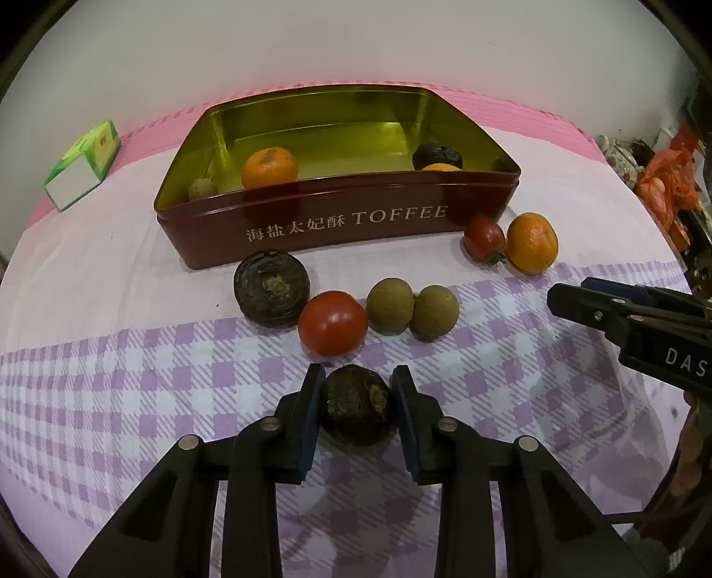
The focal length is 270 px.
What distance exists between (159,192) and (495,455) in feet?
0.649

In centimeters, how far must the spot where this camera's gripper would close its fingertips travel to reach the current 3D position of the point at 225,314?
7.8

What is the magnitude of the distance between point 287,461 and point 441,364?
0.092 meters

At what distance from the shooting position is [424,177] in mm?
133

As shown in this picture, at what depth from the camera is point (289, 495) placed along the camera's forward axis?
0.098 metres

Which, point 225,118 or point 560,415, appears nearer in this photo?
point 560,415

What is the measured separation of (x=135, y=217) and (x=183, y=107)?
0.288 m

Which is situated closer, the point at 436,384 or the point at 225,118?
the point at 436,384

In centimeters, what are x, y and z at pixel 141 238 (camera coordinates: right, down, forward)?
(-17.3, -5.0, 16.6)

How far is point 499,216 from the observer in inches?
6.86

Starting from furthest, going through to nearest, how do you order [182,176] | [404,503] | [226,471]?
[182,176] > [404,503] > [226,471]

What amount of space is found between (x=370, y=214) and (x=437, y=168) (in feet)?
0.203

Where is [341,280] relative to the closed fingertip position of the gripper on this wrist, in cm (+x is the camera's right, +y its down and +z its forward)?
(-0.8, -4.6, 2.3)

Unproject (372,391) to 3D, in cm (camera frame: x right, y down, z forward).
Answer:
(0.6, 3.5, 10.1)

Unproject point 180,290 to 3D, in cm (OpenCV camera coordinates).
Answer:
(-11.0, -0.6, 14.5)

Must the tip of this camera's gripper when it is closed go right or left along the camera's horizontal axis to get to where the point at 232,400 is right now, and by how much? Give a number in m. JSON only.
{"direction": "left", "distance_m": 0.060}

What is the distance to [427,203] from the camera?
149mm

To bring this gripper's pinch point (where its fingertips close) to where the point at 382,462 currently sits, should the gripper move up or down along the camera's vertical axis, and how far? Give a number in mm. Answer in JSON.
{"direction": "down", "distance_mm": 38}

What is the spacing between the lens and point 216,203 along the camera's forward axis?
118 mm

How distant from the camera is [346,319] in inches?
4.62

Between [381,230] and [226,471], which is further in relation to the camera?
[381,230]

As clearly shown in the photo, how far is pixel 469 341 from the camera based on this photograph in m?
0.139

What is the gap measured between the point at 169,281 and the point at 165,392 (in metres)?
0.073

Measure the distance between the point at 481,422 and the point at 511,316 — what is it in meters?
0.067

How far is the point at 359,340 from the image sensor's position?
122 mm

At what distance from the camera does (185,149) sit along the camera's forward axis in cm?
15.1

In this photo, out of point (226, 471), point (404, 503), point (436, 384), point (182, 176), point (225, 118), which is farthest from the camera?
point (225, 118)
